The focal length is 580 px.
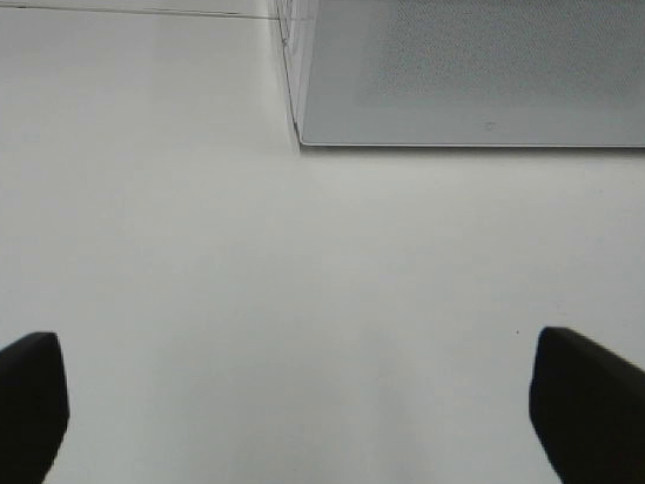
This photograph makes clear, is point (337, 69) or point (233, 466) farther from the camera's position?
point (337, 69)

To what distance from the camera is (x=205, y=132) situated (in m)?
0.520

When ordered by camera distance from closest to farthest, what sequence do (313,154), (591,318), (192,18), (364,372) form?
(364,372) → (591,318) → (313,154) → (192,18)

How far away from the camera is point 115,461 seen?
13.07 inches

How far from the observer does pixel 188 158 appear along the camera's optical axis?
19.57 inches

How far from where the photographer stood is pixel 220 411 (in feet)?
1.173

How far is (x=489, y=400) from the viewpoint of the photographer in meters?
0.384

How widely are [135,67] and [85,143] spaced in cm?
11.9

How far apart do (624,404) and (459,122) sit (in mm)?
434

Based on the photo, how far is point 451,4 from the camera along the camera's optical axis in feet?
1.348

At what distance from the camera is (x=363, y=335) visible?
40.3cm

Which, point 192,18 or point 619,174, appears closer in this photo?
point 619,174

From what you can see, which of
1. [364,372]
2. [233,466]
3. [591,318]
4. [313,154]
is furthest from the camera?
[313,154]

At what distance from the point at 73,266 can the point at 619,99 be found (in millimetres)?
461

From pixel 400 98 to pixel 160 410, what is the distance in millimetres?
296

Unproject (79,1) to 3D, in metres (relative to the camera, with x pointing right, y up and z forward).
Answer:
(-0.273, 0.270, 0.637)

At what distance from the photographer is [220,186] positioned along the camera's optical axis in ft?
1.574

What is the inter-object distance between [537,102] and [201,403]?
1.186ft

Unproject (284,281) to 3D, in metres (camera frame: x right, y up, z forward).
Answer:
(-0.028, -0.029, 0.425)

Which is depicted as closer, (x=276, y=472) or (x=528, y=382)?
(x=276, y=472)

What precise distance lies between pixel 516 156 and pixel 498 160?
19mm

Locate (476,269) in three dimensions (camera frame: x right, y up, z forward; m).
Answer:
(0.117, -0.021, 0.450)

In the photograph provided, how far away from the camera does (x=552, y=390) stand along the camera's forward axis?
117 mm
